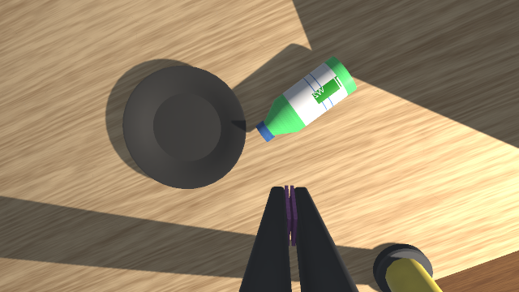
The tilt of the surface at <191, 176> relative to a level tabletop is 27°.
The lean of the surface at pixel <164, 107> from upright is 89°.
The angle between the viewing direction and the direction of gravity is 11°.
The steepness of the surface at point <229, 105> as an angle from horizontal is 27°.
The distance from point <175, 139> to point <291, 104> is 192 millimeters.
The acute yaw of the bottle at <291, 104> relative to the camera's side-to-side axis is 37°.
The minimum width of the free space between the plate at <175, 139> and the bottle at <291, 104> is 15 millimeters.
